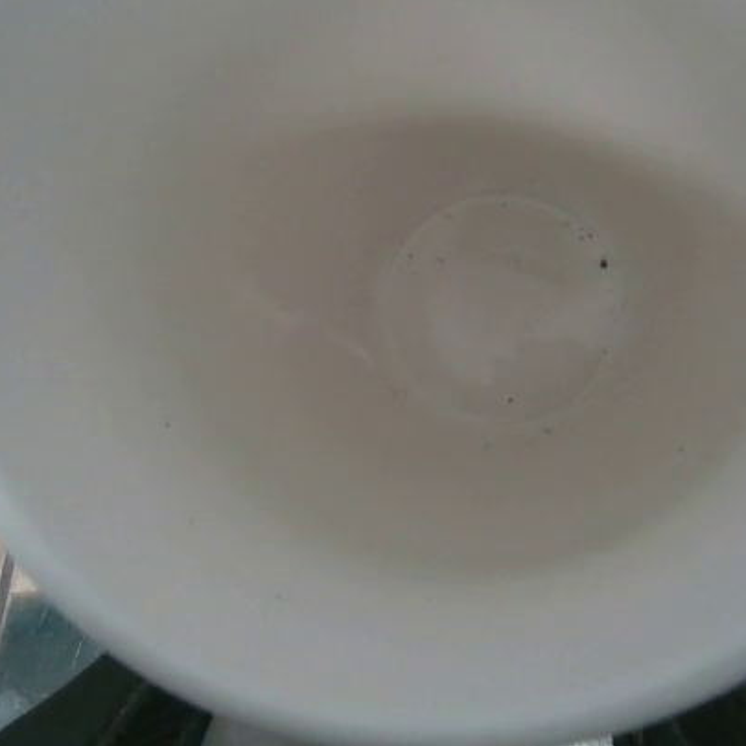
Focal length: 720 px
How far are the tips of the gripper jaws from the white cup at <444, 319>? 6 centimetres
